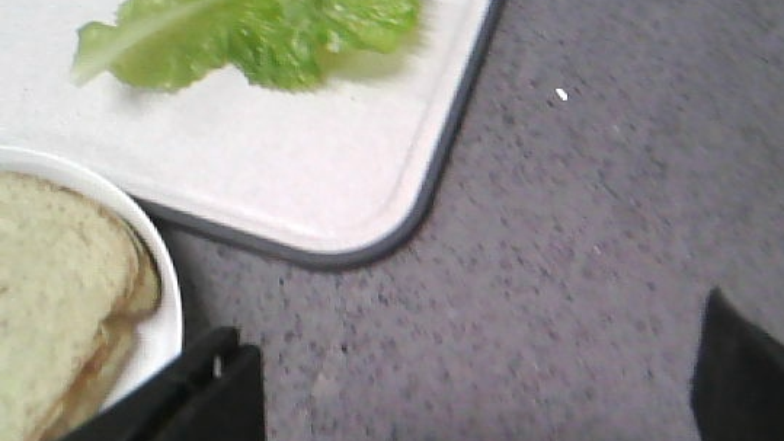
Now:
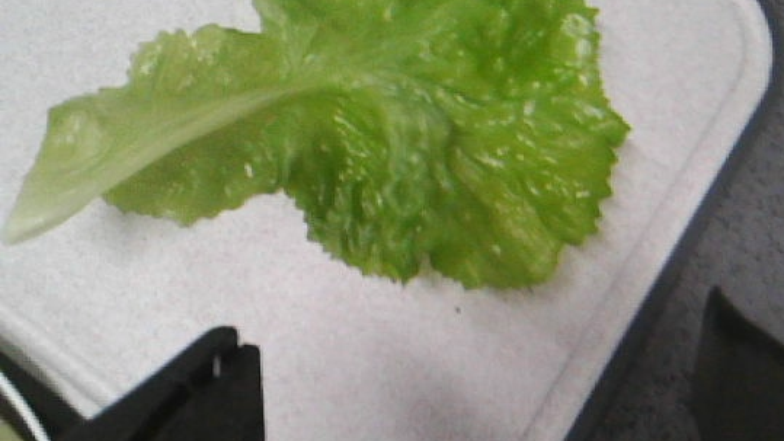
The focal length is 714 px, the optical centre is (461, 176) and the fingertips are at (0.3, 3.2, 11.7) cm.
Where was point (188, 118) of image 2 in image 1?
[159, 16]
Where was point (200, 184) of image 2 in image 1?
[175, 63]
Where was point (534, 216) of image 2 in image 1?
[378, 26]
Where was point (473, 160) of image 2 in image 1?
[334, 10]
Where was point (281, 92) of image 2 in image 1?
out of view
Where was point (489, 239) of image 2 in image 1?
[356, 47]
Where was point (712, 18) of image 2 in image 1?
out of view
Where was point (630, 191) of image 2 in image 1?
[440, 21]
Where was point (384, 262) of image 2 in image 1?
[300, 83]
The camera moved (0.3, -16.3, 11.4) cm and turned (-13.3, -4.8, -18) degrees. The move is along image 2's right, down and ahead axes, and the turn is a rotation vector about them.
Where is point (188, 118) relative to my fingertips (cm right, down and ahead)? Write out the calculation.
Match in image 1: (159, 16)
Lens distortion: small
Without the rotation = (159, 16) rotated by (13.3, 4.8, 18) degrees = (295, -246)
Disparity in y = -246 - 118 = -364 px
Pixels from centre = -246 - 176 = -422 px
Depth = (focal length × move down - pixels from centre × move ahead) / disparity = (714 × (-16.3) - (-422) × 11.4) / (-364) = (-11638.2 - (-4810.8)) / (-364) = -6827.4 / (-364) = 18.8 cm
Right of the camera = (x - centre x) × depth / focal length = (188 - 461) × 18.8 / 714 = -7.2 cm
Down from the camera = (y - centre y) × depth / focal length = (118 - 176) × 18.8 / 714 = -1.5 cm
Offset = (right, down, depth) - fingertips = (-7.2, -1.5, 18.8) - (0.3, 3.2, 11.7) = (-7.5, -4.7, 7.1) cm
Between the fingers? no
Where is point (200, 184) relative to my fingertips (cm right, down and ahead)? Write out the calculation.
Match in image 1: (175, 63)
Lens distortion: small
Without the rotation = (175, 63) rotated by (13.3, 4.8, 18) degrees = (299, -189)
Disparity in y = -189 - 184 = -373 px
Pixels from centre = -189 - 176 = -365 px
Depth = (focal length × move down - pixels from centre × move ahead) / disparity = (714 × (-16.3) - (-365) × 11.4) / (-373) = (-11638.2 - (-4161)) / (-373) = -7477.2 / (-373) = 20.0 cm
Right of the camera = (x - centre x) × depth / focal length = (200 - 461) × 20.0 / 714 = -7.3 cm
Down from the camera = (y - centre y) × depth / focal length = (184 - 176) × 20.0 / 714 = 0.2 cm
Offset = (right, down, depth) - fingertips = (-7.3, 0.2, 20.0) - (0.3, 3.2, 11.7) = (-7.6, -3.0, 8.3) cm
Between the fingers? no
